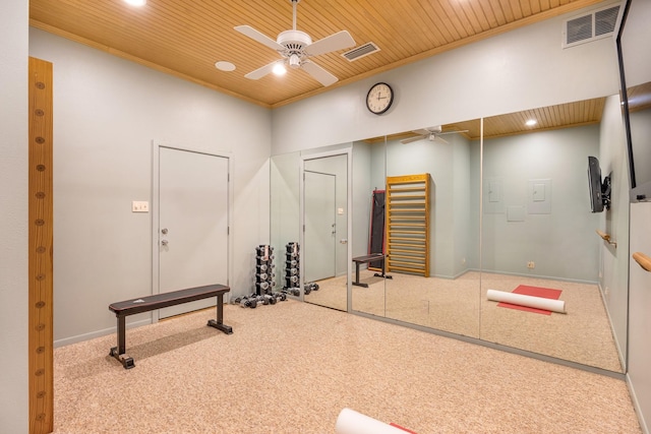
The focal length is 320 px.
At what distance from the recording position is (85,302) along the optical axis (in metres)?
3.31

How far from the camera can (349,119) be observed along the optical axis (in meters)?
4.36

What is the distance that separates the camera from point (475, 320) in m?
3.26

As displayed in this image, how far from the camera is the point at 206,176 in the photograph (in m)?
4.41

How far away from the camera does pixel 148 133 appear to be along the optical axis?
3816 millimetres

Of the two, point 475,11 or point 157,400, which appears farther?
point 475,11

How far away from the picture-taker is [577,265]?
2.89 meters

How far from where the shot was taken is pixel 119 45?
3424 millimetres

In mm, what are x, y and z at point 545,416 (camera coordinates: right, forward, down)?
(1434, 2061, 1298)

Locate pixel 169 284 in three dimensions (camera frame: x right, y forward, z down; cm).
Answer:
(-197, 399, 85)

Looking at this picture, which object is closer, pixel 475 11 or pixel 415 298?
pixel 475 11

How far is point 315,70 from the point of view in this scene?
2.93m

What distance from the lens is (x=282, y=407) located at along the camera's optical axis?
2.16 m

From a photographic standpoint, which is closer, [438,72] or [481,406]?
[481,406]

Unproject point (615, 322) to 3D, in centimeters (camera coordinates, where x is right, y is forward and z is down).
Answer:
(255, 277, 93)

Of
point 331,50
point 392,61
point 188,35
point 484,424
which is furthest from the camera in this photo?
point 392,61

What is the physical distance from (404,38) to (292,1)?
1.27 meters

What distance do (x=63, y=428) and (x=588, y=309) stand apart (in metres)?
4.11

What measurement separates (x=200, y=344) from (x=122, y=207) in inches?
70.1

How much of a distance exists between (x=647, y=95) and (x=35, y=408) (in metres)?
3.71

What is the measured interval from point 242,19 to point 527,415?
393 cm

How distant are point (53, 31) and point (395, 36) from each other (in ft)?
11.1

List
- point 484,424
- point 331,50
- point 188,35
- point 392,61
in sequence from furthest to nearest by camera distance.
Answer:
1. point 392,61
2. point 188,35
3. point 331,50
4. point 484,424
